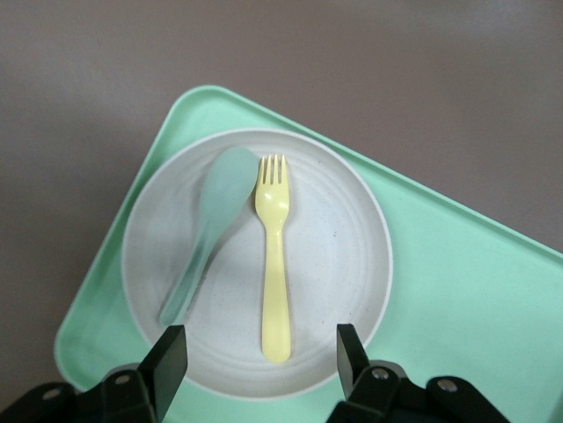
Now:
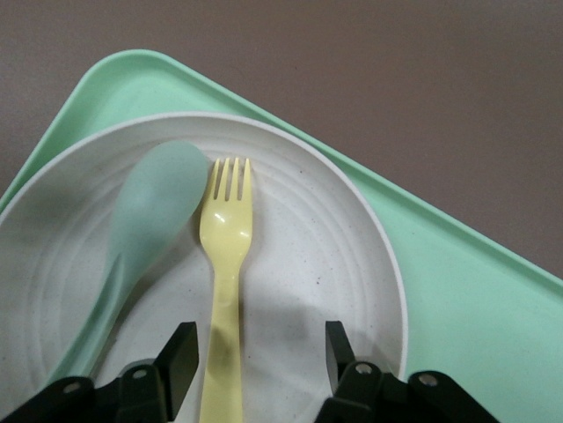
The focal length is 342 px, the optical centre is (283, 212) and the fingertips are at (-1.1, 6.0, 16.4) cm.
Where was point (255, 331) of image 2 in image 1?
[294, 269]
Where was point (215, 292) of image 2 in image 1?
[266, 245]
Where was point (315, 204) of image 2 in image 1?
[330, 183]
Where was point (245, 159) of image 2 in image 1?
[282, 155]
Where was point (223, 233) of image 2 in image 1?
[270, 206]
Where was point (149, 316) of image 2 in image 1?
[225, 261]
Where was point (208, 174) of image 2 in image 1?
[258, 166]
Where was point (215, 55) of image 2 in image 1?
[256, 83]
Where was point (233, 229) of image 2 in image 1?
[276, 202]
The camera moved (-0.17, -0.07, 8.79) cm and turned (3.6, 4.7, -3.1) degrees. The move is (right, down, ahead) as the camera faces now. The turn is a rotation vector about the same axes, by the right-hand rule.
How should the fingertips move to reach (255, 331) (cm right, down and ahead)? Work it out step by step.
Match in image 1: (294, 269)
Lens distortion: small
Without the rotation = (294, 269) rotated by (-3.6, -4.7, 3.1) degrees = (262, 291)
Disparity in y = 291 - 331 = -40 px
Pixels from centre = 291 - 212 = 79 px
Depth = (focal length · move down - pixels from centre · move ahead) / disparity = (342 · (-0.07) - 79 · 8.79) / (-40) = (-23.94 - 694.41) / (-40) = -718.35 / (-40) = 18.0 cm
Right of the camera = (x - centre x) · depth / focal length = (255 - 283) · 18.0 / 342 = -1.5 cm
Down from the camera = (y - centre y) · depth / focal length = (331 - 212) · 18.0 / 342 = 6.3 cm
From the fingertips = (right, down, depth) - fingertips = (-1.5, 6.3, 18.0) - (-1.1, 6.0, 16.4) = (-0.4, 0.3, 1.6) cm
Would closing now pinch that exact spot? maybe
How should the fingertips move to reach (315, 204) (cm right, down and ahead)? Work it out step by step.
Match in image 1: (330, 183)
Lens distortion: small
Without the rotation = (330, 183) rotated by (-3.6, -4.7, 3.1) degrees = (302, 207)
Disparity in x = 302 - 315 = -13 px
Pixels from centre = 302 - 283 = 19 px
Depth = (focal length · move right - pixels from centre · move ahead) / disparity = (342 · (-0.17) - 19 · 8.79) / (-13) = (-58.14 - 167.01) / (-13) = -225.15 / (-13) = 17.3 cm
Right of the camera = (x - centre x) · depth / focal length = (315 - 283) · 17.3 / 342 = 1.6 cm
Down from the camera = (y - centre y) · depth / focal length = (204 - 212) · 17.3 / 342 = -0.4 cm
From the fingertips = (right, down, depth) - fingertips = (1.6, -0.4, 17.3) - (-1.1, 6.0, 16.4) = (2.7, -6.4, 0.9) cm
Would closing now pinch that exact spot? no
